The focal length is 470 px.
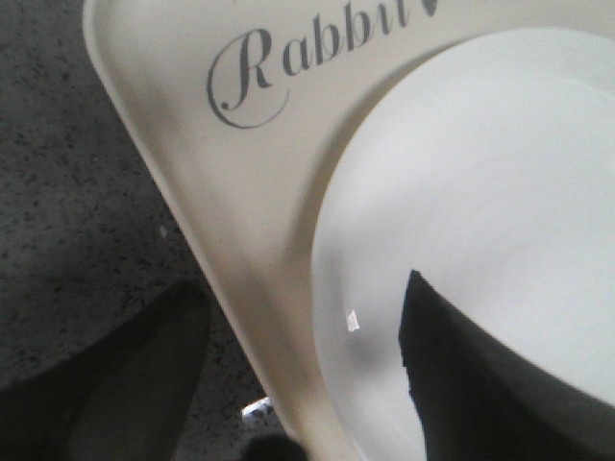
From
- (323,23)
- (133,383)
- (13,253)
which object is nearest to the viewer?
(133,383)

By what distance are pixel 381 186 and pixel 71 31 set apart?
0.119 meters

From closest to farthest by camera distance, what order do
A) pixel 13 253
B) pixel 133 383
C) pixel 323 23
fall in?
1. pixel 133 383
2. pixel 13 253
3. pixel 323 23

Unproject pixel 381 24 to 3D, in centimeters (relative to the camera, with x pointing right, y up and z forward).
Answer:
(2.7, 6.9, 17.8)

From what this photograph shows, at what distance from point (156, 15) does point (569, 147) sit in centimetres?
16.4

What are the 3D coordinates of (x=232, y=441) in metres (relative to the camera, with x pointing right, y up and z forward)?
(-0.026, -0.078, 0.159)

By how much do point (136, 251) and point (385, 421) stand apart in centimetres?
10.3

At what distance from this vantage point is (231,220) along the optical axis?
16.3 centimetres

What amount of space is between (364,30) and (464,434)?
140mm

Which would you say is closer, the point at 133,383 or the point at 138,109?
the point at 133,383

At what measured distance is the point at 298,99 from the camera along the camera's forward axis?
6.70 inches

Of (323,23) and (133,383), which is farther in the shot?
(323,23)

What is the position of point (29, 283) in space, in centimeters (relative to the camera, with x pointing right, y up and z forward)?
(-8.9, -2.4, 15.2)

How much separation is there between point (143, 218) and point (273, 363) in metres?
0.066

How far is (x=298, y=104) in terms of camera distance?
17.0 cm

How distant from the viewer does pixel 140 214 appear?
16.0cm

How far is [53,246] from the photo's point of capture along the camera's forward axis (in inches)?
6.06

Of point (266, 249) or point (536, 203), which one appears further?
point (536, 203)

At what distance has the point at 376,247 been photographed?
0.557 ft

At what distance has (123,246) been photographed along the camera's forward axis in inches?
6.22

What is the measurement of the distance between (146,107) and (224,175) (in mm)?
34

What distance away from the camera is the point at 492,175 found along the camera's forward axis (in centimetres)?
18.2

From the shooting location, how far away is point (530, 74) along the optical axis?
7.02 inches
